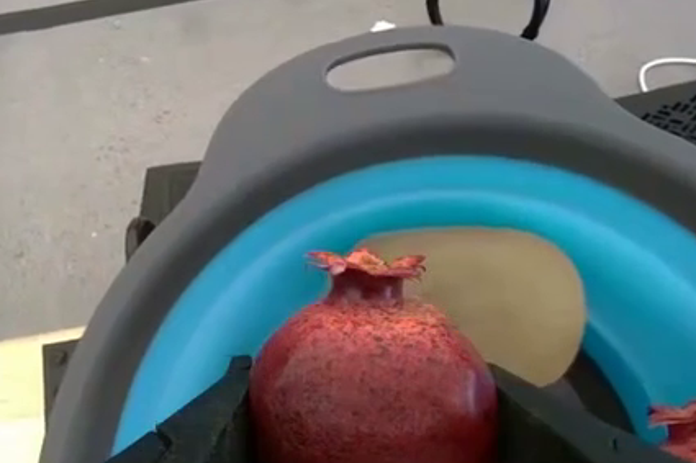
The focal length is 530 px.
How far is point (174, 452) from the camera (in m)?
0.068
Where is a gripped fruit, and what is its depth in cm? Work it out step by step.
Pixel: (370, 388)
Endpoints: (249, 402), (495, 402)
Span in pixels = 495 − 249 = 246 px
True span ≈ 4.1 cm
Depth = focal length × true span ÷ span in pixels = 530 × 4.1 ÷ 246 = 8.8 cm
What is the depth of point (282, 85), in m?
0.136
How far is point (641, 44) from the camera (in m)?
1.317
